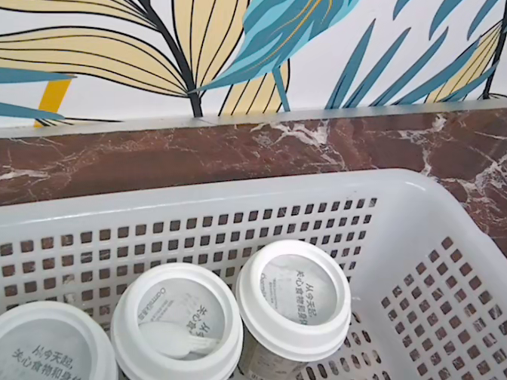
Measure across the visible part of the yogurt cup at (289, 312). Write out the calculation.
Actual span: about 6.5 cm
Opposite edges: (241, 315), (350, 310)
Apparent span = sqrt((350 - 241)^2 + (315 - 310)^2) = 109 px
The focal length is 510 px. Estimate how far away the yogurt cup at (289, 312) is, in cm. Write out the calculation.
Depth = focal length * actual span / apparent span = 510 * 6.5 / 109 = 30.4 cm
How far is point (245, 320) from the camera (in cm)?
29.0
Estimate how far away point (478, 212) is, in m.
0.529
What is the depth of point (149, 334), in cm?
26.9
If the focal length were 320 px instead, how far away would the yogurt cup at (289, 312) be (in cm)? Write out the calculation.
Depth = focal length * actual span / apparent span = 320 * 6.5 / 109 = 19.1 cm
